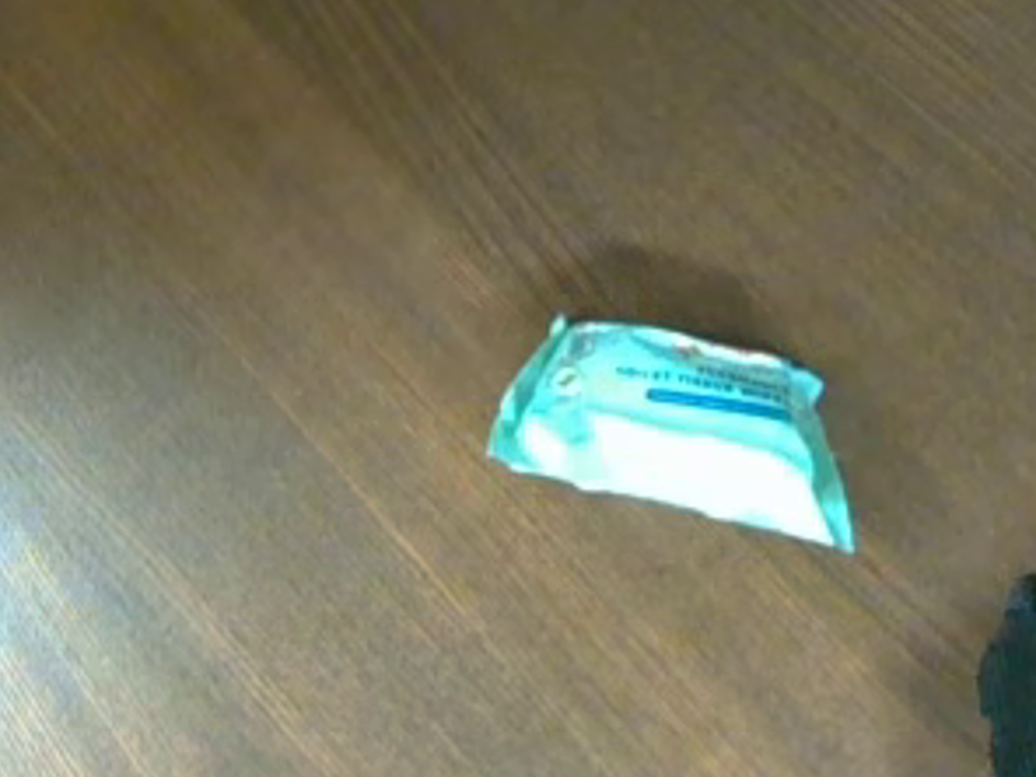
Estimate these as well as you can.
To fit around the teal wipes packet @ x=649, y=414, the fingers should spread 5.9 cm.
